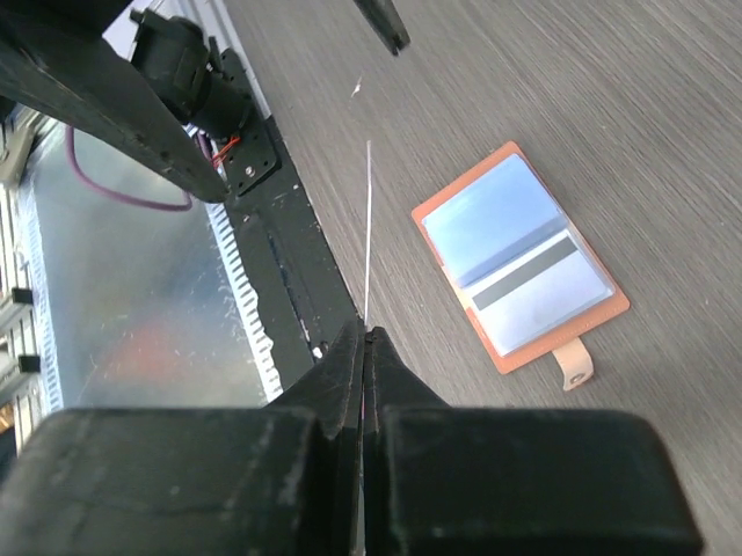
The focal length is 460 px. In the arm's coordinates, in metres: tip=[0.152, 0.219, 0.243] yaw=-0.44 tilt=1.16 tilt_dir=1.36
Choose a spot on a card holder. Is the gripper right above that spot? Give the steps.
Card holder: at (531, 286)
Where the gripper would land: (508, 363)
Offset right in the image: about 0.022 m
Offset up in the image: about 0.056 m
Image right, in the arm's axes = (cos(yaw), sin(yaw)) = (cos(-0.44), sin(-0.44)) = (0.905, -0.426)
Image up, in the arm's axes = (-sin(yaw), cos(yaw)) = (0.426, 0.905)
Move = offset right * image right + offset up * image up = 0.022 * (0.905, -0.426) + 0.056 * (0.426, 0.905) = (0.044, 0.041) m
New position = tip + move = (0.152, 0.219) + (0.044, 0.041) = (0.196, 0.260) m
Length of the move = sqrt(0.044^2 + 0.041^2) = 0.060 m
Lined up (within 0.02 m)? 0.060 >= 0.02, so no
